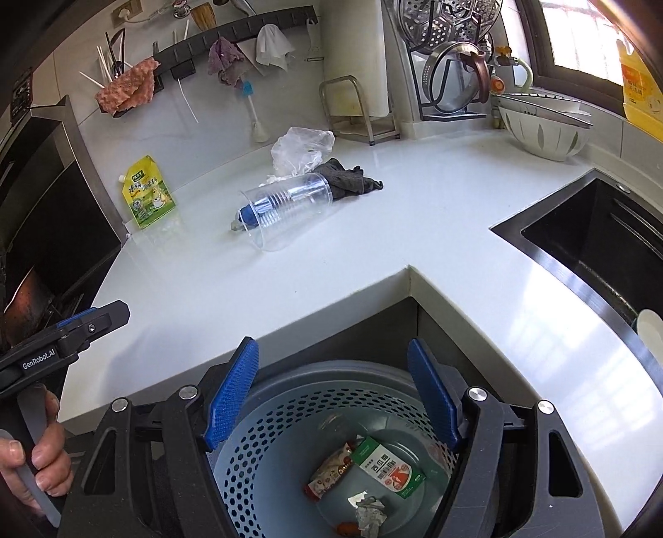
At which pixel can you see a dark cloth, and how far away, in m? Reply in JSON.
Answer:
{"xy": [348, 180], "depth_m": 0.300}

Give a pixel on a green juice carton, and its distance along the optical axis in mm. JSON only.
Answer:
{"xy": [390, 468], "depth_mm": 314}

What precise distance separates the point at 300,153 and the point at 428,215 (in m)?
0.194

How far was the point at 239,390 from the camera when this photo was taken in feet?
0.292

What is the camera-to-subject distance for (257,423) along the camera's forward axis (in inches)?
9.32

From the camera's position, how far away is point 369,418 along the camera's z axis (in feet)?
0.934

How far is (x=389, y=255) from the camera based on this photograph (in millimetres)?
217

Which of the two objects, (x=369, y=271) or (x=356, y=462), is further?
(x=356, y=462)

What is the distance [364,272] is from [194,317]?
0.167 m

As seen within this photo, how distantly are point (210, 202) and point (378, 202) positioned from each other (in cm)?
38.1

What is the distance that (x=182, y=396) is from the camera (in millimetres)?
68

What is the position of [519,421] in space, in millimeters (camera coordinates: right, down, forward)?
(63, 47, 59)

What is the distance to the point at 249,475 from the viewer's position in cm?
22.4

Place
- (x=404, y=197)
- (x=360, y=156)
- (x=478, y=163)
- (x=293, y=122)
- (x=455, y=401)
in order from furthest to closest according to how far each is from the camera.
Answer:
(x=293, y=122) > (x=360, y=156) > (x=478, y=163) > (x=404, y=197) > (x=455, y=401)

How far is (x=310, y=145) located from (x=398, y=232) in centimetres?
18.0

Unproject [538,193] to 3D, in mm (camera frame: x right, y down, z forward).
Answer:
(269, -117, 238)

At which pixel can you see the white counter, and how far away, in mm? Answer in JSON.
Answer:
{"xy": [435, 232], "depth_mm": 225}

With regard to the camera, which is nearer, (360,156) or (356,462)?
(356,462)

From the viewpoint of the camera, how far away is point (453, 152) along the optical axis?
0.382 m

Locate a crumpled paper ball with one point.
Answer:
(371, 513)

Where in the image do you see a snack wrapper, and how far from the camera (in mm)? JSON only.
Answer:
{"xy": [332, 476], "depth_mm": 329}

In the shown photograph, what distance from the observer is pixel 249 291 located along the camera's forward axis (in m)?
0.228

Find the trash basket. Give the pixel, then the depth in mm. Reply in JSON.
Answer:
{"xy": [290, 393], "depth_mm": 238}
